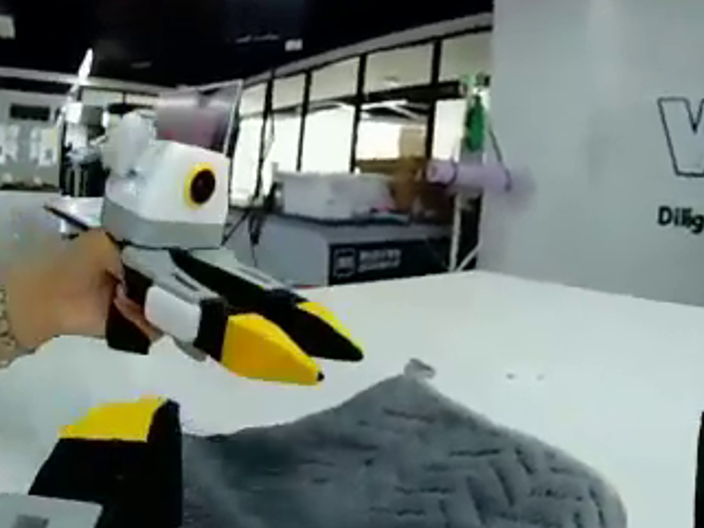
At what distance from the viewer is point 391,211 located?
9.243 feet

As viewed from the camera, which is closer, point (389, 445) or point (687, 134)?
point (389, 445)

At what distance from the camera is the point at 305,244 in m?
2.501

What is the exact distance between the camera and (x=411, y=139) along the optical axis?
168.36 inches

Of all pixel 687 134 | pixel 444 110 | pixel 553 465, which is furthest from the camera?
pixel 444 110

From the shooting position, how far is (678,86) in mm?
1995

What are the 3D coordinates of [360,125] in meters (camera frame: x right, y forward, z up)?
(0.075, 4.786, 1.456)

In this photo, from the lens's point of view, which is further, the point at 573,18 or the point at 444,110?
the point at 444,110

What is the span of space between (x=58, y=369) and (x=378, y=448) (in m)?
0.372

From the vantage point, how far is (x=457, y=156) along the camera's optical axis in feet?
8.057

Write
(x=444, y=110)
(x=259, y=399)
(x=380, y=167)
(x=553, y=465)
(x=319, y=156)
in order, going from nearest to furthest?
(x=553, y=465), (x=259, y=399), (x=380, y=167), (x=444, y=110), (x=319, y=156)

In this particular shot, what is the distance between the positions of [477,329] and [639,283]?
2143 mm

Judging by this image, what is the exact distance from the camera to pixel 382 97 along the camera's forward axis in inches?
178.74

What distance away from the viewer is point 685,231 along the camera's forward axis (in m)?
2.071

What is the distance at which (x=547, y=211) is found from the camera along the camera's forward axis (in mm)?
2602

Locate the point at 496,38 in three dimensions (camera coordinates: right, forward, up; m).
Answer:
(0.929, 2.701, 1.487)

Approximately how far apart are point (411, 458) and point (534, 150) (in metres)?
2.747

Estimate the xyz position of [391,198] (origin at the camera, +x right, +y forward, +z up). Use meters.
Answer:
(0.247, 2.896, 0.412)

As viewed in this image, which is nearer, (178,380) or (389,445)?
(389,445)

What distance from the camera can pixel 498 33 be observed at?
8.819 ft

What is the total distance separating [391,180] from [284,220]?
754 millimetres

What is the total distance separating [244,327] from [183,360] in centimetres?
33.2

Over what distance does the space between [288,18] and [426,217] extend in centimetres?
226.5
